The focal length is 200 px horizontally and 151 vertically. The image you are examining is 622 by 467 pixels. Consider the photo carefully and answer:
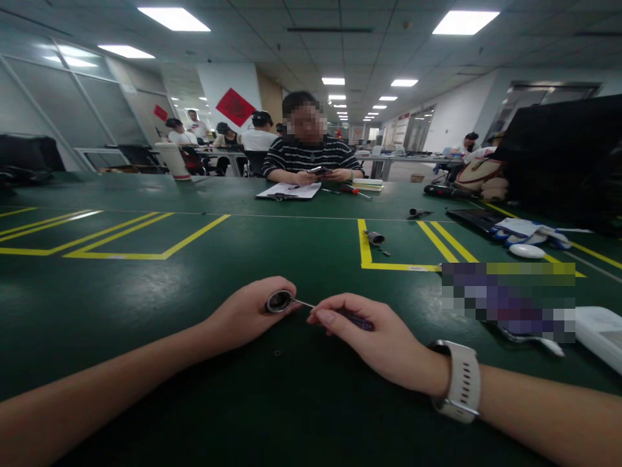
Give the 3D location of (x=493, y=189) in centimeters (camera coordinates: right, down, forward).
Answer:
(69.5, -22.3, 68.4)

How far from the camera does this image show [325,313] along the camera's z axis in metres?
0.20

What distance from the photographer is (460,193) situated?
733 mm

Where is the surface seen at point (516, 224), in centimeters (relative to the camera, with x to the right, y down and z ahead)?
(51.4, -3.1, 44.3)

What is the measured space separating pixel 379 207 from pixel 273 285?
557 millimetres

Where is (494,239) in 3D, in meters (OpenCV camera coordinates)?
(0.445, 0.020, 0.437)

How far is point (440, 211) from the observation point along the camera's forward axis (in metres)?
0.63

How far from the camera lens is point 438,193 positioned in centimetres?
77.8

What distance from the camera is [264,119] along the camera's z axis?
7.436 feet

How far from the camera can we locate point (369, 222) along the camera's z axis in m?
0.58

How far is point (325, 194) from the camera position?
813mm

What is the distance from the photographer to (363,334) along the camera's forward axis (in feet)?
0.57

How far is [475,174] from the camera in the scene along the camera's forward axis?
0.77m
